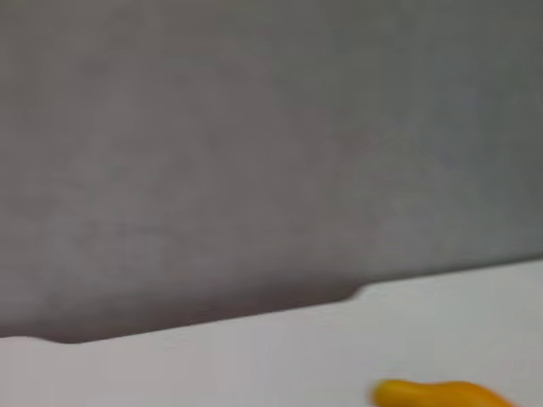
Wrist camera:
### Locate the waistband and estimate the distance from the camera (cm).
waistband not visible

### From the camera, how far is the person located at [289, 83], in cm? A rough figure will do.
can't see any person

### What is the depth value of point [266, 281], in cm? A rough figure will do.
63

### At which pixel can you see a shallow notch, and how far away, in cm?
[212, 312], 62 cm

